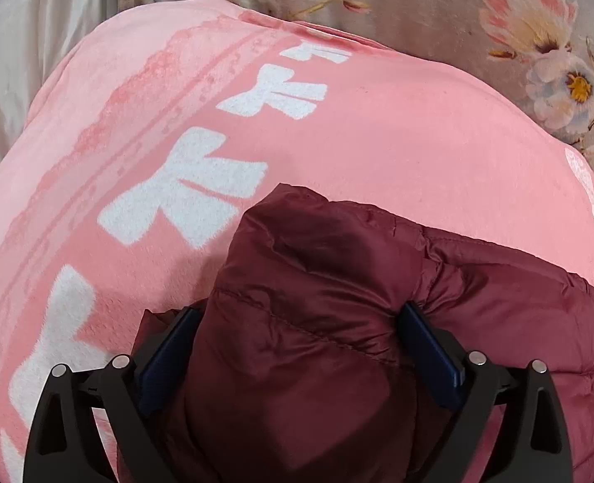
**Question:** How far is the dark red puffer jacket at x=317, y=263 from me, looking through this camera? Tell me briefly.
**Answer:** Somewhere near 10.4 cm.

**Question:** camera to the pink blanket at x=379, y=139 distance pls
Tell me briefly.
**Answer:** Approximately 21.7 cm.

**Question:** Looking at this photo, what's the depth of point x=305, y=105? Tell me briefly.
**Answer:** 23.5 cm from the camera.

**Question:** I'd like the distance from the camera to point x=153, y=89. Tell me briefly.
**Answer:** The camera is 21.5 cm from point x=153, y=89.

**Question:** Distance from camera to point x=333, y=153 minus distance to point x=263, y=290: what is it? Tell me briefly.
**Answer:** Close to 10.3 cm.

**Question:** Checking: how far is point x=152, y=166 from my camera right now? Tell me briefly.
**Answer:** Around 18.1 cm.

